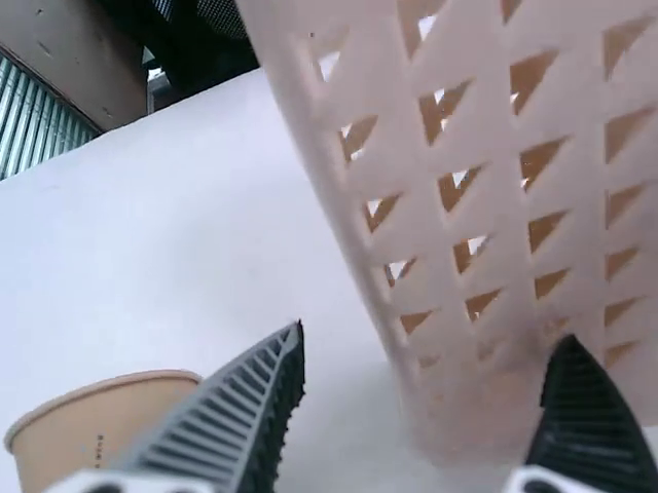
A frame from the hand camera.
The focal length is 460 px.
depth margin the brown paper cup at column 94, row 425 over pixel column 360, row 245 (cm): 5.6
depth margin pixel column 297, row 274 over pixel column 388, row 213 (cm): 14.9
depth margin pixel column 30, row 98 over pixel column 103, row 163 (cm): 48.8
